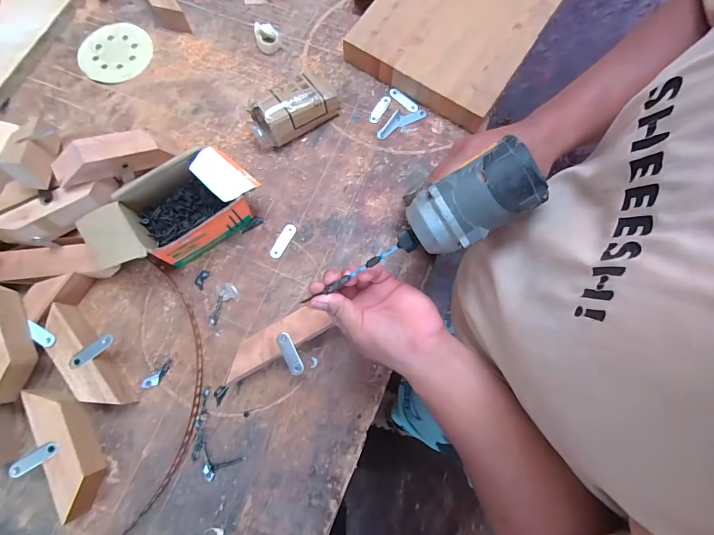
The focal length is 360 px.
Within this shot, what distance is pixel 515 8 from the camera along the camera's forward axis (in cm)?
58.0

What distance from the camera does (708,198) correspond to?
0.17m

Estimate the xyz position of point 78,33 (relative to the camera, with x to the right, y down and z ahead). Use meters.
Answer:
(-0.482, -0.405, 0.615)

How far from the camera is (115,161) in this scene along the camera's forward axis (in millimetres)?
486

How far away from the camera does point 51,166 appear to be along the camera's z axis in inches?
18.94

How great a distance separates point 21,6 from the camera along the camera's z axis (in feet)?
1.96

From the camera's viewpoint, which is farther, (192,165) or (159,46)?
(159,46)

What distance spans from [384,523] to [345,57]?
1.33m

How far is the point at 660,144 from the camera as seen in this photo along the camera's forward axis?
20.0 cm

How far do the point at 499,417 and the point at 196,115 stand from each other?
598mm

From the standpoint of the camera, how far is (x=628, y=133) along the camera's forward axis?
0.23m

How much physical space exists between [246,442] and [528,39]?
28.63 inches

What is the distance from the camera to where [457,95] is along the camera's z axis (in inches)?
21.09

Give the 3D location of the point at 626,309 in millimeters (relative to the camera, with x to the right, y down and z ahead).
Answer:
(134, 21, 178)

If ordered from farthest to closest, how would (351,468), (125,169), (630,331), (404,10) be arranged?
(404,10), (125,169), (351,468), (630,331)

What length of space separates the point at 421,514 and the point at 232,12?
1442mm

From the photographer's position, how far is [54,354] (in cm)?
43.7

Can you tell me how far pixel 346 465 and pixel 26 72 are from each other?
0.80m

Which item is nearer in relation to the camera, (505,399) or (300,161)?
(505,399)

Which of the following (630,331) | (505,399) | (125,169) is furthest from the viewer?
(125,169)

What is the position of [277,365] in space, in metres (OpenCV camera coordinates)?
(-0.107, 0.132, 0.480)

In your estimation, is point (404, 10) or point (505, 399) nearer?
point (505, 399)

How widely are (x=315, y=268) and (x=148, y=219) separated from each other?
238mm
